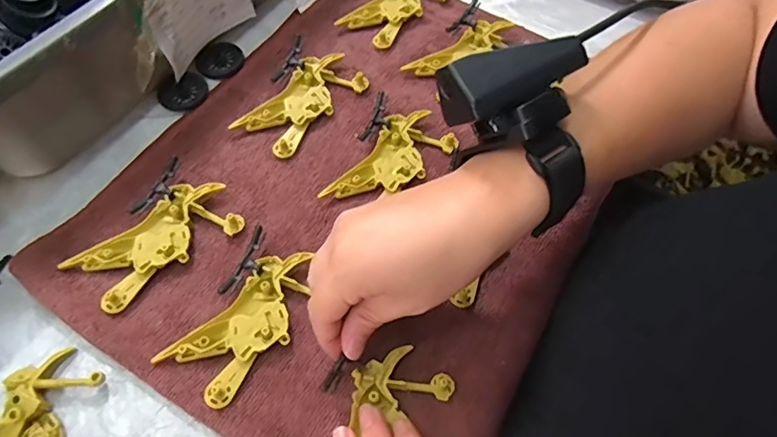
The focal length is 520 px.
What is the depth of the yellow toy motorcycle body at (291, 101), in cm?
39.8
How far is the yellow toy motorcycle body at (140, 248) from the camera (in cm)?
33.5
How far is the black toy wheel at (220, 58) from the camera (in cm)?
42.4
